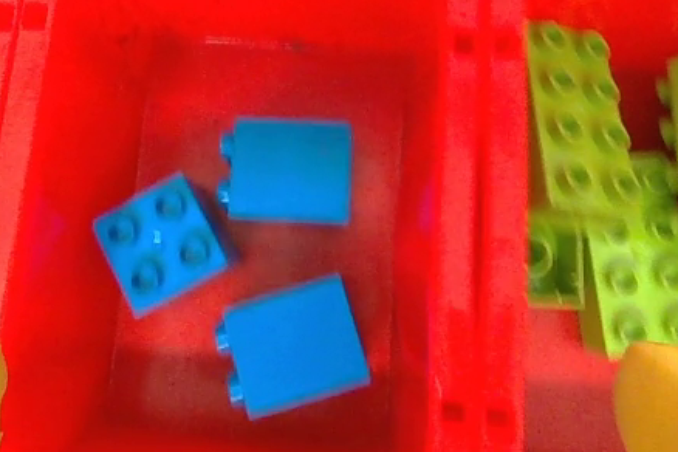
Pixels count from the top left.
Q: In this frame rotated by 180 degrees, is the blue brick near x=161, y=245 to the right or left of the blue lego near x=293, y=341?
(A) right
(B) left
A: (A) right
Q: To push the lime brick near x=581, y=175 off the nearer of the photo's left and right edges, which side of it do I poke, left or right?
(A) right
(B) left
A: (B) left
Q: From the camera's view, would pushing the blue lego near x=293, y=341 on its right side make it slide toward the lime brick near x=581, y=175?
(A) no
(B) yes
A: (A) no
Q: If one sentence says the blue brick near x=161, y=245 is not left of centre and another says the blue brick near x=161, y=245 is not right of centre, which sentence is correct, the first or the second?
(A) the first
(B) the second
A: (B) the second
